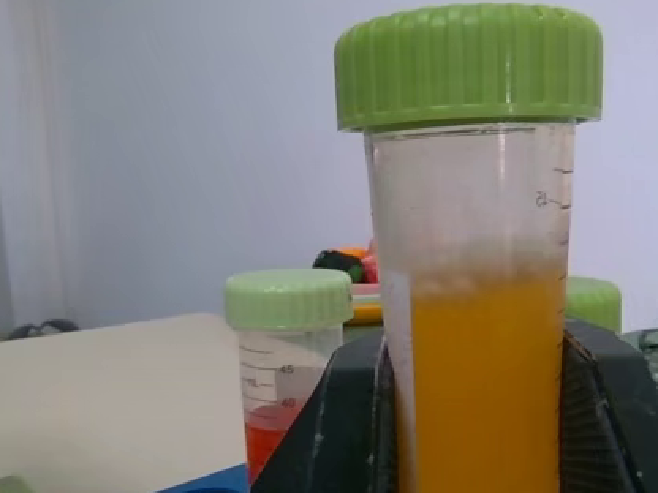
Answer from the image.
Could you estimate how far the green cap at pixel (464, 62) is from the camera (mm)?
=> 65 millimeters from the camera.
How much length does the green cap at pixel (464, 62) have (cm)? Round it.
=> 3 centimeters.
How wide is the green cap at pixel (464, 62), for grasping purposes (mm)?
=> My estimate is 12 millimeters.
